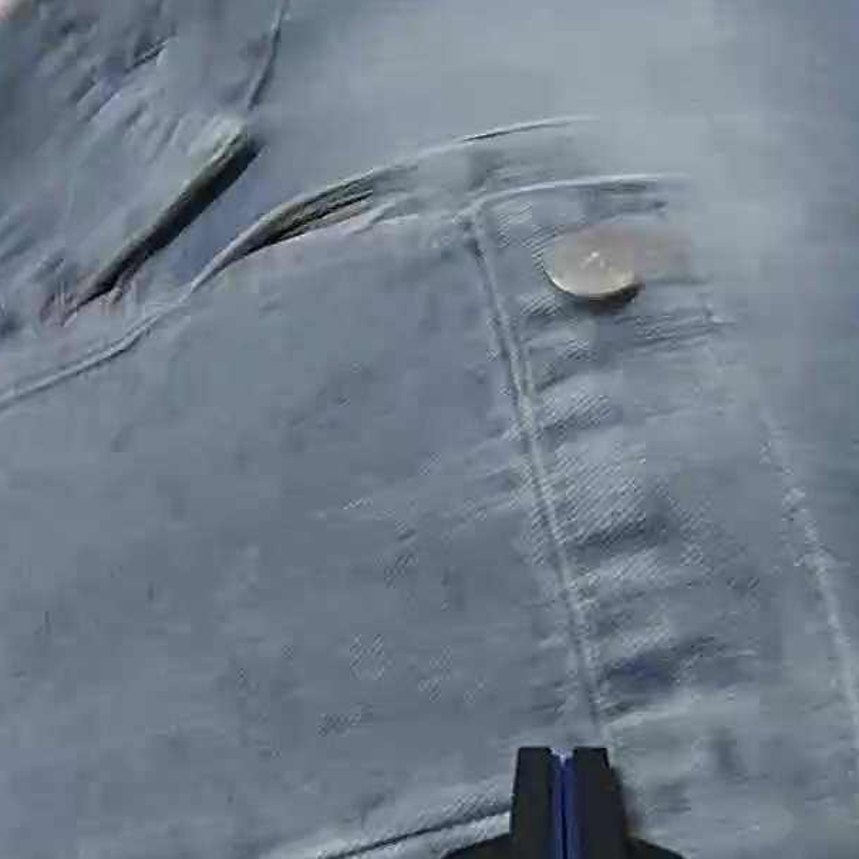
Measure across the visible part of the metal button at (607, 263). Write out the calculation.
Real size: about 1.5 cm
Endpoints: (551, 281), (638, 254)
Apparent size = sqrt((638 - 551)^2 + (281 - 254)^2) = 91 px
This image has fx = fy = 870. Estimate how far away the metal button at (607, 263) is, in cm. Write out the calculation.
Depth = focal length * real size / apparent size = 870 * 1.5 / 91 = 14.3 cm
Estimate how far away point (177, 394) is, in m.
0.150
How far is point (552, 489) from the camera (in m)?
0.125
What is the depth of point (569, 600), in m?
0.119
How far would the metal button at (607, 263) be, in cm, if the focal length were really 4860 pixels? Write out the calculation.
Depth = focal length * real size / apparent size = 4860 * 1.5 / 91 = 80.1 cm
